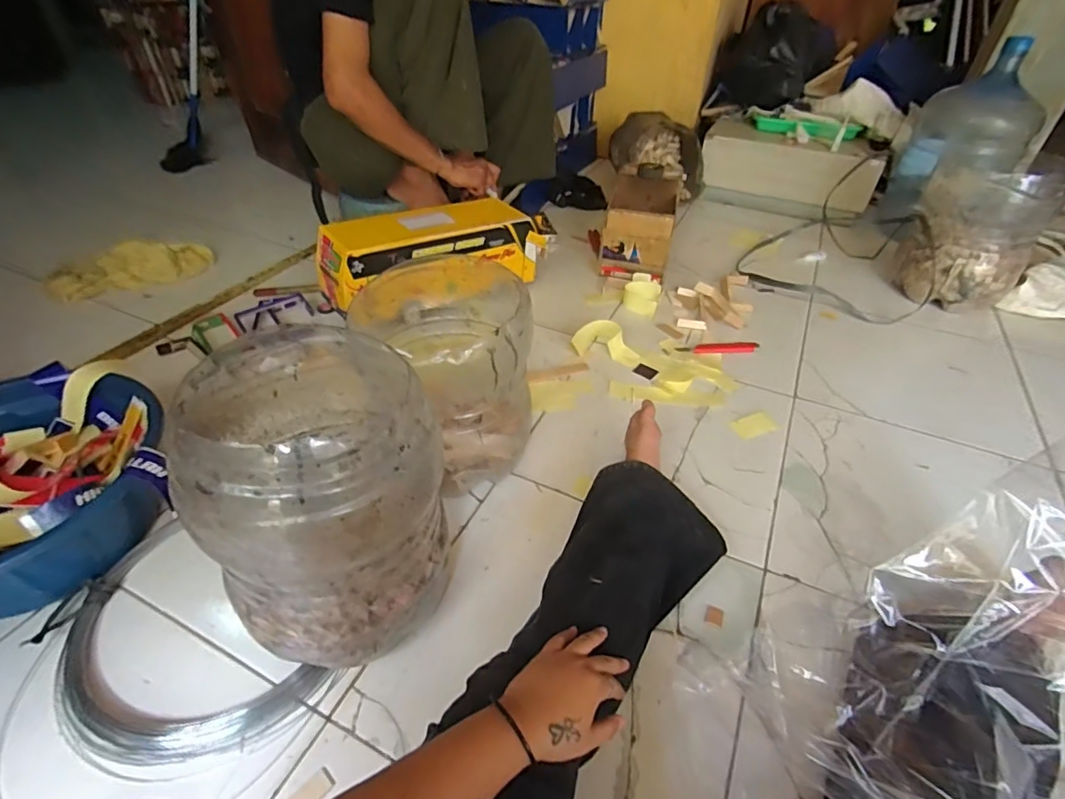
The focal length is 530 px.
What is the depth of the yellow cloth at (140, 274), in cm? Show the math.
Opposite edges: (45, 281), (213, 252)
Physical size: about 38.8 cm
Size in the image = sqrt((213 - 45)^2 + (281 - 252)^2) = 170 px
Distance = focal length * physical size / size in the image = 530 * 38.8 / 170 = 121.0 cm
